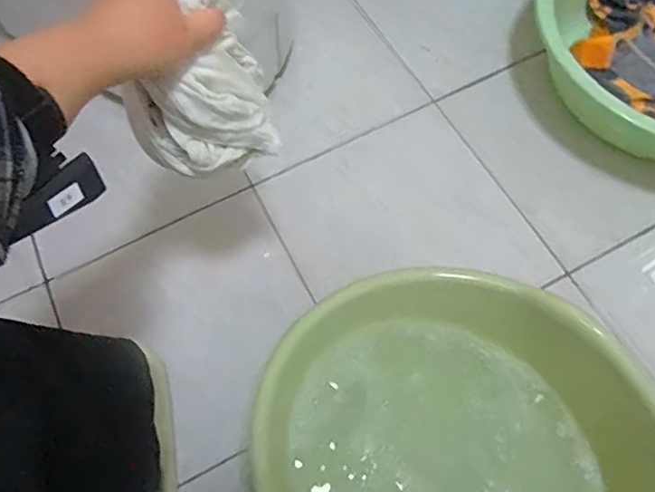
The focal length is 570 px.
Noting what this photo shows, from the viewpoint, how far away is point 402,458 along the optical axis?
58.5 centimetres

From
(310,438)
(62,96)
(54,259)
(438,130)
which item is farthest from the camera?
(438,130)

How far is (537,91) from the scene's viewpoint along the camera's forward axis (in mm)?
891

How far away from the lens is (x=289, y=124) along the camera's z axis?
0.850 meters

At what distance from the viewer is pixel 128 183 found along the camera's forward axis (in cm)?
76.9

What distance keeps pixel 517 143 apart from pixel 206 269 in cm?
49.8

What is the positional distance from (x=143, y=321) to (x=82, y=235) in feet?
0.473

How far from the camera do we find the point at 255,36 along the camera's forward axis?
69.6 centimetres

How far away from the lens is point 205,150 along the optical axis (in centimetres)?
47.2

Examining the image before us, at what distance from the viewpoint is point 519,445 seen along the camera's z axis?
2.004ft

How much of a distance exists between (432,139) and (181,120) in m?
0.494

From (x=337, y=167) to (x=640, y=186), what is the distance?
1.406 feet

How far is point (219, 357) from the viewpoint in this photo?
0.731 meters

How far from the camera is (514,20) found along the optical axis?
93.9cm

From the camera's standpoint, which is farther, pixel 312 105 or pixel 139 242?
pixel 312 105

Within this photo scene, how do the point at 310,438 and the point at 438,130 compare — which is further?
the point at 438,130

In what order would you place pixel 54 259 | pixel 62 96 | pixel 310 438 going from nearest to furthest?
pixel 62 96, pixel 310 438, pixel 54 259

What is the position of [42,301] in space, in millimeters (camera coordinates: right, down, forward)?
(-379, 71, 747)

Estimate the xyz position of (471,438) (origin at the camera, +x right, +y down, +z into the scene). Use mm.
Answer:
(139, 186, 605)

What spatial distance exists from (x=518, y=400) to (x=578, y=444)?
0.067m

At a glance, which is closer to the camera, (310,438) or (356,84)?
(310,438)

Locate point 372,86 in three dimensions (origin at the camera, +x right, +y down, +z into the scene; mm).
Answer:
(68, -254, 890)

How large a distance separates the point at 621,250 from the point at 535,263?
11.8 centimetres
